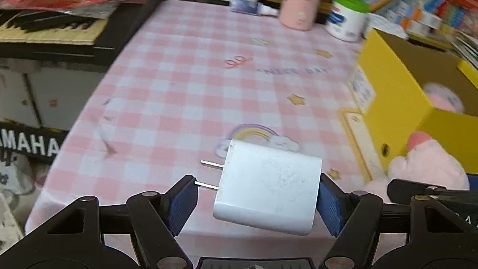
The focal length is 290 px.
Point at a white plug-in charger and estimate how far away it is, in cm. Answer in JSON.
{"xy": [269, 193], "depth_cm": 12.6}
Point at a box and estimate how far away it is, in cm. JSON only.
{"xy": [401, 95], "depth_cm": 33.2}
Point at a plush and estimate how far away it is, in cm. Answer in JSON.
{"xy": [429, 166], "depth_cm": 18.0}
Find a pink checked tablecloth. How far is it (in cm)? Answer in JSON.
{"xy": [187, 84], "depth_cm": 41.0}
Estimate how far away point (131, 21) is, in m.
0.488
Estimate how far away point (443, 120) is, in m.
0.282
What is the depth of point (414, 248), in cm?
6.0
